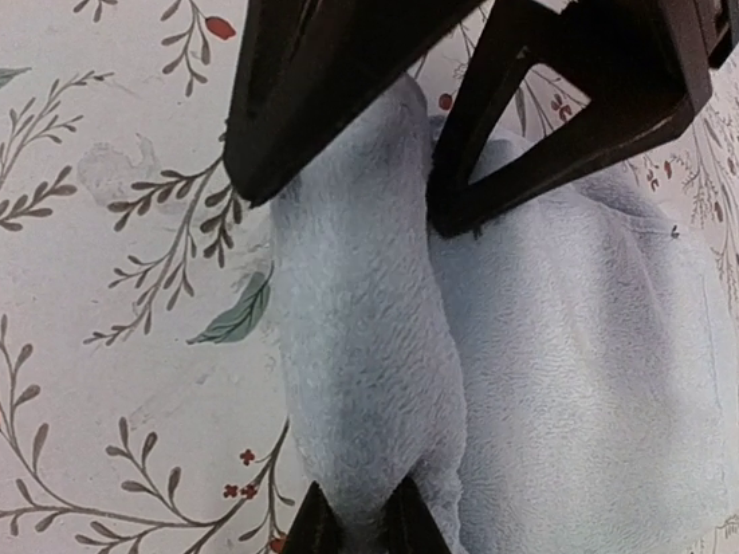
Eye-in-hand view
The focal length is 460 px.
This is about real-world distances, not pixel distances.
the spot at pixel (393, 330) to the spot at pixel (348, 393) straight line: 0.015 meters.
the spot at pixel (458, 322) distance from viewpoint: 0.137 meters.
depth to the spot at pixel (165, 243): 0.112 meters.
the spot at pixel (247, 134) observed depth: 0.079 meters.
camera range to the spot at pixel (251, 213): 0.123 meters.
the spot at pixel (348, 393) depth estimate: 0.085 meters.
